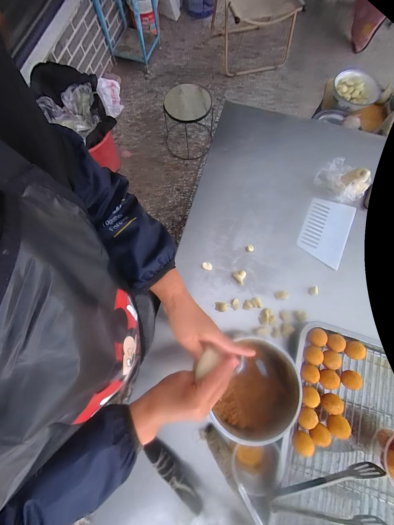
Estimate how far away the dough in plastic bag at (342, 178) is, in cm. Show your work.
Edge pixels: (320, 168), (364, 195)
Real size ≈ 13.8 cm
Apparent size = sqrt((364 - 320)^2 + (195 - 168)^2) = 52 px
Focal length ≈ 210 px
Distance from the camera = focal length * real size / apparent size = 210 * 13.8 / 52 = 55.7 cm
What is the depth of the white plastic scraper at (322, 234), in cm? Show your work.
Edge pixels: (344, 204), (325, 265)
Real size ≈ 16.8 cm
Apparent size = sqrt((344 - 325)^2 + (265 - 204)^2) = 64 px
Distance from the camera = focal length * real size / apparent size = 210 * 16.8 / 64 = 55.1 cm
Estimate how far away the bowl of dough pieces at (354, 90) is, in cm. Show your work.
Edge pixels: (333, 89), (381, 90)
Real size ≈ 18.7 cm
Apparent size = sqrt((381 - 333)^2 + (90 - 89)^2) = 48 px
Distance from the camera = focal length * real size / apparent size = 210 * 18.7 / 48 = 81.8 cm
